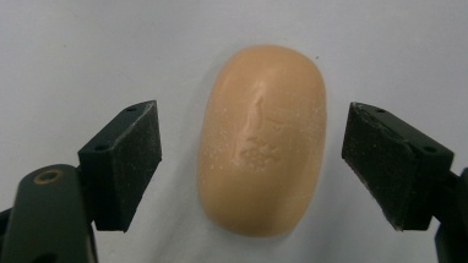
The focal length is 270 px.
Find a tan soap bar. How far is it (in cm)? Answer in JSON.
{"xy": [262, 137], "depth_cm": 12.1}
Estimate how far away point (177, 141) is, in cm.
14.7
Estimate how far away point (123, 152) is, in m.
0.077
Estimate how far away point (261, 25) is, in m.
0.155
